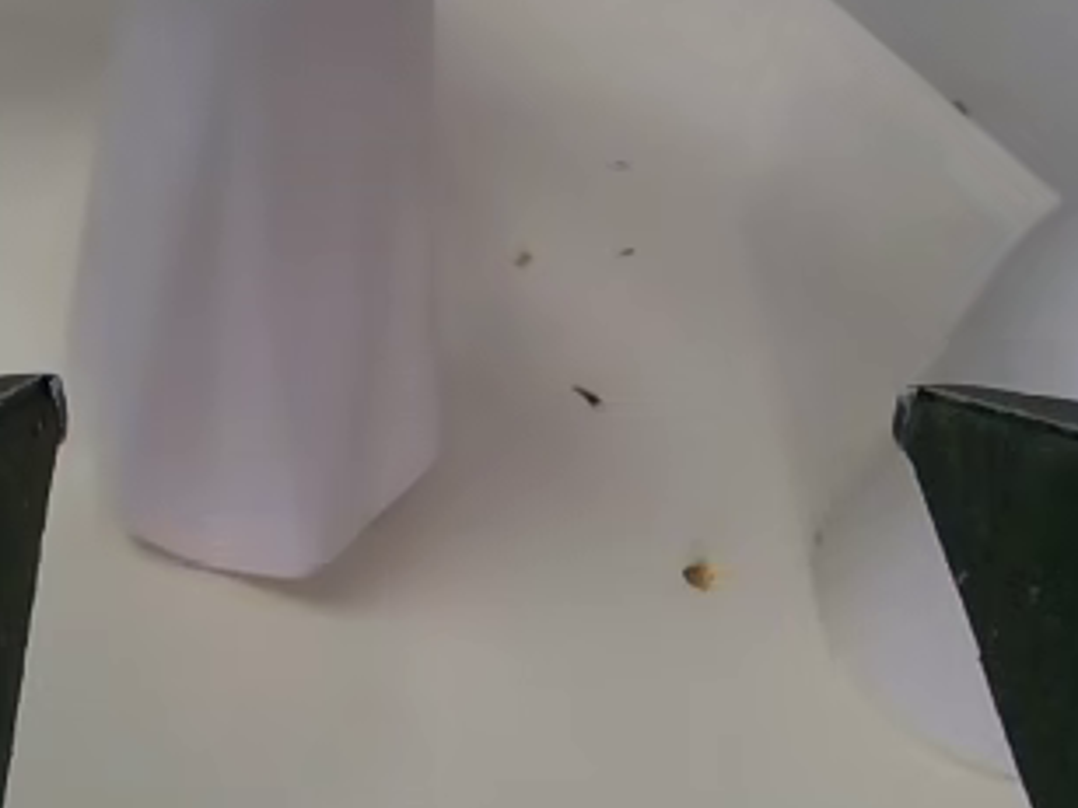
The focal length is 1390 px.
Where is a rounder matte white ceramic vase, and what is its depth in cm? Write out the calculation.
Location: (253, 267)
Edge pixels: (92, 199), (428, 199)
Size in the image = 428 - 92 = 336 px
Real size: about 5.8 cm
Distance = focal length * real size / size in the image = 1390 * 5.8 / 336 = 24.0 cm
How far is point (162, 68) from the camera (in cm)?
21.3
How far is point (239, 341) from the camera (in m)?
0.246
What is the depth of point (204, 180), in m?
0.222
